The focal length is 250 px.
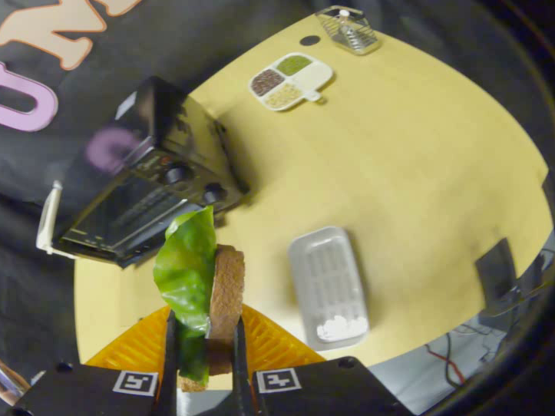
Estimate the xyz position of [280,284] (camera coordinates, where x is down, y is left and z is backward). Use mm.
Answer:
(121, -9, -340)

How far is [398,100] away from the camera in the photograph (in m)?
0.346

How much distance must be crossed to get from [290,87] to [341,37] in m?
0.188

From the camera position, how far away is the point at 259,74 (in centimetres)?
50.4

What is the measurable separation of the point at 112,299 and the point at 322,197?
53.3 centimetres

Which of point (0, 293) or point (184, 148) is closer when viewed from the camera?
point (184, 148)

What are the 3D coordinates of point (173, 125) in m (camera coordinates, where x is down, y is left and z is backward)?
(-0.128, 0.132, -0.296)

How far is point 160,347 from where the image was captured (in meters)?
0.082

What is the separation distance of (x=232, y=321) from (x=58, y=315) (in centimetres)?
101.7

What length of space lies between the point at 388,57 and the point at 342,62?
104mm

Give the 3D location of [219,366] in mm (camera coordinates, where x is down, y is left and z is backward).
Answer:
(88, 21, -97)

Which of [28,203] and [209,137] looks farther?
[28,203]

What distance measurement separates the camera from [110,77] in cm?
49.7

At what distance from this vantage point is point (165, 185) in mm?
290

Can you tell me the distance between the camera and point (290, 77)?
452 millimetres

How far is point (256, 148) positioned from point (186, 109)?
0.146 m

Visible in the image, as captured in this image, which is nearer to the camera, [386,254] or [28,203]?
[386,254]

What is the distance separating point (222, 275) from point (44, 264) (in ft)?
3.387

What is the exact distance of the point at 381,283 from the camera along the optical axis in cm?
28.6

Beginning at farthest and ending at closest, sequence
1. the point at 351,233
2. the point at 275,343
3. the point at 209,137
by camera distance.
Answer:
the point at 209,137
the point at 351,233
the point at 275,343

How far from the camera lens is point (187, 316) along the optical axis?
0.103 meters

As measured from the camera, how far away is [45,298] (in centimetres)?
58.5

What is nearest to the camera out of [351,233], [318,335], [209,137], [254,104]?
[318,335]
